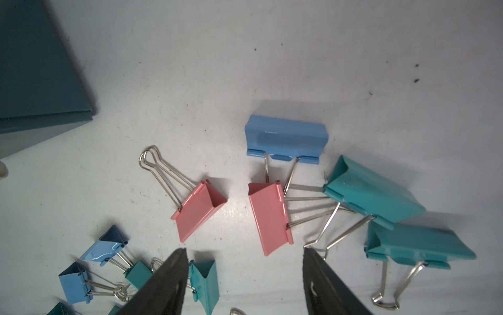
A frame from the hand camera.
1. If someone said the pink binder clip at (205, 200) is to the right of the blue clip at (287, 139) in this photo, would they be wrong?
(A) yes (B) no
(A)
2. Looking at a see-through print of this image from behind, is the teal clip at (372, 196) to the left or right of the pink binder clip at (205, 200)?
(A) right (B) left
(B)
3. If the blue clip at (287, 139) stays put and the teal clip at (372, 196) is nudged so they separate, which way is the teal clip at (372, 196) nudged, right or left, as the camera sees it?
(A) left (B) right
(B)
